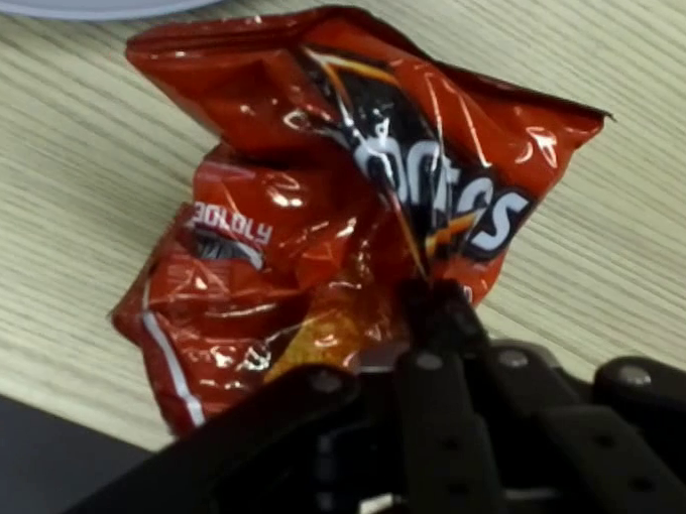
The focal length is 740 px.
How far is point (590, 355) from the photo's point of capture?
1.061ft

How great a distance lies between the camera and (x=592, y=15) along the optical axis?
30.1 centimetres

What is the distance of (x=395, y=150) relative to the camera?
0.500 ft

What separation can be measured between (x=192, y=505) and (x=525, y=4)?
0.254m

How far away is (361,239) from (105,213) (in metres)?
0.129

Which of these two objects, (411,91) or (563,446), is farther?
(411,91)

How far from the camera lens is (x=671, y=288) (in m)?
0.330

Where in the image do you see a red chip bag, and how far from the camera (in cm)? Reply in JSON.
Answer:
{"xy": [290, 237], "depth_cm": 16.5}

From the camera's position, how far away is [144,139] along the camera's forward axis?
259 millimetres

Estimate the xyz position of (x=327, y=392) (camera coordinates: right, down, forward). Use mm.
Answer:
(-3, 22, 118)

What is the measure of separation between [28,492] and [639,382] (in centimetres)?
48.6

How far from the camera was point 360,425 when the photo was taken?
121mm

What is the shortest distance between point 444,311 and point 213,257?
53 millimetres

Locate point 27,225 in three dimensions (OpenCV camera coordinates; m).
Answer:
(-0.110, -0.011, 0.252)

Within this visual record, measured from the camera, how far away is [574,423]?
104 millimetres

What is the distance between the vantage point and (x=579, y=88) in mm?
304

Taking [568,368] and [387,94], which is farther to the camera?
[568,368]

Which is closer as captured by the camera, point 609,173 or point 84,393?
point 84,393
